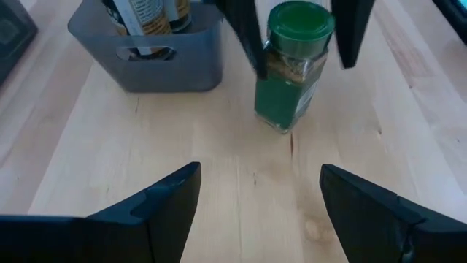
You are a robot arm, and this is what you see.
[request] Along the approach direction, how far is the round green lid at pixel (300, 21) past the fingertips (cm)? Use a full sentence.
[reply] For the fingertips to be even with the round green lid at pixel (300, 21), the arm must advance 7.1 centimeters.
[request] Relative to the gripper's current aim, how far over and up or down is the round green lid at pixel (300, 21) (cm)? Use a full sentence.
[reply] The gripper is lined up with the round green lid at pixel (300, 21) once it moves 3.2 centimeters right and 7.2 centimeters up.
